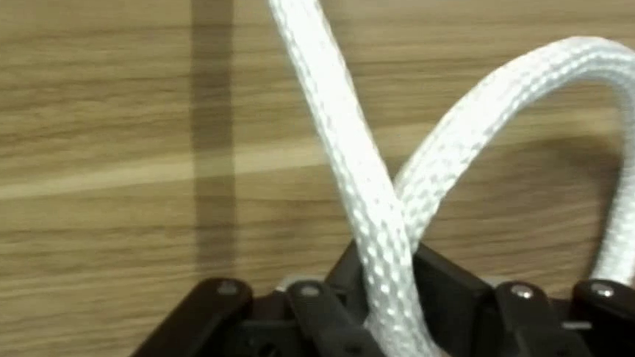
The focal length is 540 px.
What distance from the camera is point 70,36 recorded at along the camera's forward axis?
0.186 metres

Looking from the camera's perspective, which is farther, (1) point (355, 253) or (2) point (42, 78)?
(2) point (42, 78)

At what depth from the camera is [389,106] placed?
0.726ft

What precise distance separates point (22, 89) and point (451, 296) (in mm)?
158

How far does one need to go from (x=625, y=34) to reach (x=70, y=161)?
0.237 m

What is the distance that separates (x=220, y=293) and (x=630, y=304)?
0.091 metres

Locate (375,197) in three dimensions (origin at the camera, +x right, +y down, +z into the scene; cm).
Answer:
(1.5, 0.5, 14.2)

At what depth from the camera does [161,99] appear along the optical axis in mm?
198

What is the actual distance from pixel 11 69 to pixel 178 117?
59 millimetres

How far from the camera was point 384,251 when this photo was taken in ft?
0.467

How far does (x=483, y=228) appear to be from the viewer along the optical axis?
0.241 m

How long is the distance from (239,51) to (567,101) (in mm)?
144

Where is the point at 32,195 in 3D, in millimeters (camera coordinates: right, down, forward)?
(-103, 6, 190)

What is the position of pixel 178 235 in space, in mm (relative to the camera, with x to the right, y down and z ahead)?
(-54, 22, 206)

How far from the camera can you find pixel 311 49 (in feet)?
0.469

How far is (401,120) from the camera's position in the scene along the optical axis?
8.80 inches

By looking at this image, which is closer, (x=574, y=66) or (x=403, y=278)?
(x=403, y=278)

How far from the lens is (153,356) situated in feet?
0.324

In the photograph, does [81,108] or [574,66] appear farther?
[81,108]

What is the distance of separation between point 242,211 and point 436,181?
3.50 inches

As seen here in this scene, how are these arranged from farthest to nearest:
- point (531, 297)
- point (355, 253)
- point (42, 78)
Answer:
point (42, 78) → point (355, 253) → point (531, 297)

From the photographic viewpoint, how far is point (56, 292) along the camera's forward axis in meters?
0.197

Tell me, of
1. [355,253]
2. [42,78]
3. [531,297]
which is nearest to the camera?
[531,297]
